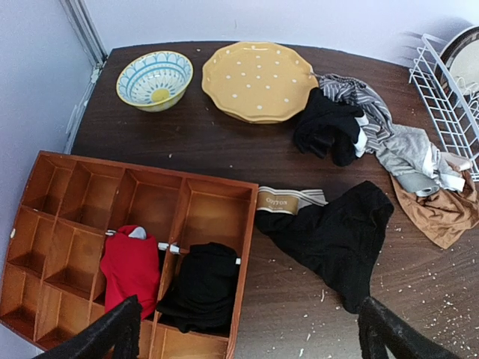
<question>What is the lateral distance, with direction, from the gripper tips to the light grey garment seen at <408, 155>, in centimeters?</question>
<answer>It's 24 cm right.</answer>
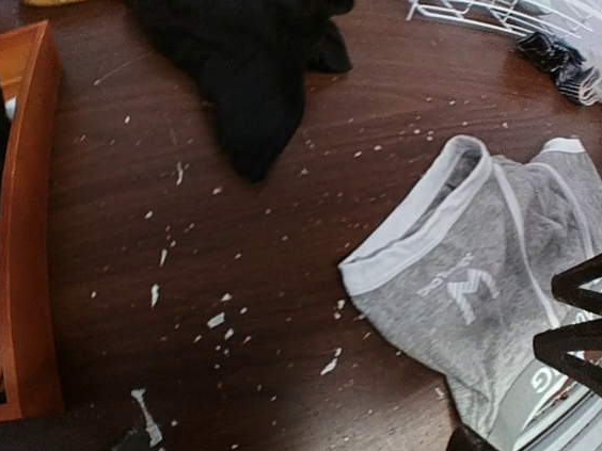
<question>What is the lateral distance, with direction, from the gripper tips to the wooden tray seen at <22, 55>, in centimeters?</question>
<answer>It's 22 cm left.</answer>
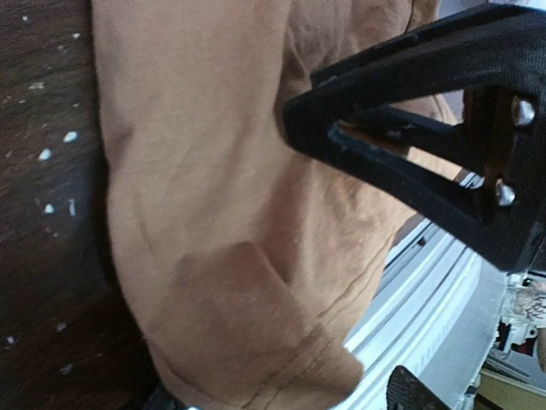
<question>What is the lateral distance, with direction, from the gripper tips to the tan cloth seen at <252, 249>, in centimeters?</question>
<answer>It's 1 cm left.</answer>
